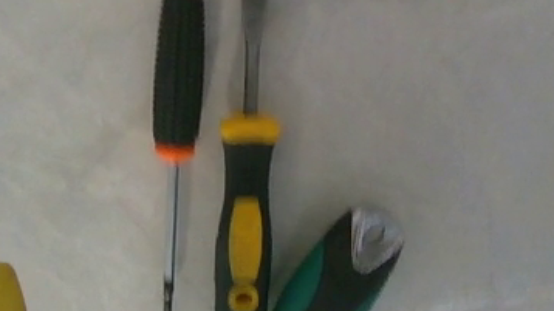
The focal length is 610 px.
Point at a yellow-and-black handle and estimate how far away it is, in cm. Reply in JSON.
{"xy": [251, 135], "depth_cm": 16.5}
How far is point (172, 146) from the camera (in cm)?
16.4
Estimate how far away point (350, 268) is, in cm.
16.6
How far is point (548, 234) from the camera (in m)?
0.191
